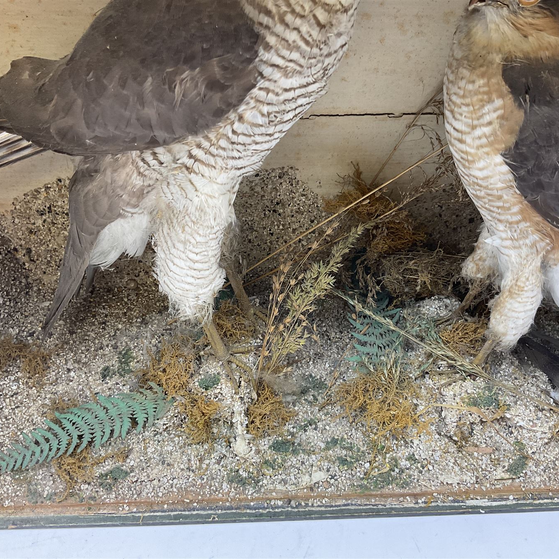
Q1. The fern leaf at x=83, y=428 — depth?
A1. 32.8 cm

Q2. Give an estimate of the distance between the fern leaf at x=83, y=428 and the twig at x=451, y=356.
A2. 24.8 cm

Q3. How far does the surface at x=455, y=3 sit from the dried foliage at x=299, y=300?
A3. 21.1 cm

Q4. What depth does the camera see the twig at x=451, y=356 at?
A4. 36.1 cm

